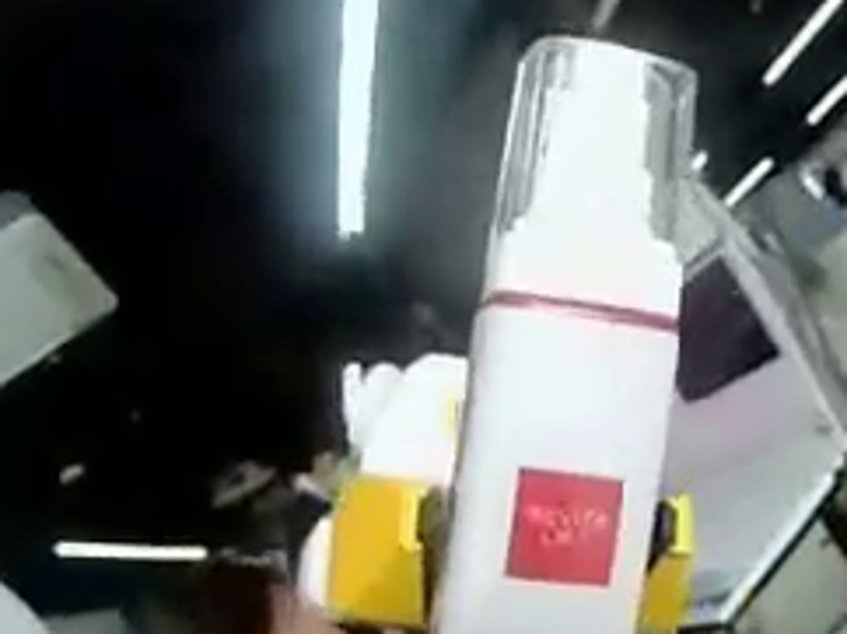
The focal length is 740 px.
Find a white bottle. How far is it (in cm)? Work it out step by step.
Position in the image: (558, 520)
Edges: (464, 438), (658, 467)
Apparent span = sqrt((658 - 464)^2 + (467 - 438)^2) = 196 px
Actual span: about 2.8 cm
Depth = focal length * actual span / apparent span = 740 * 2.8 / 196 = 10.6 cm
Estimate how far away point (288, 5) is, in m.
2.49
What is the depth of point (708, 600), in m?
0.58
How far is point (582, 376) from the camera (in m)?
0.10
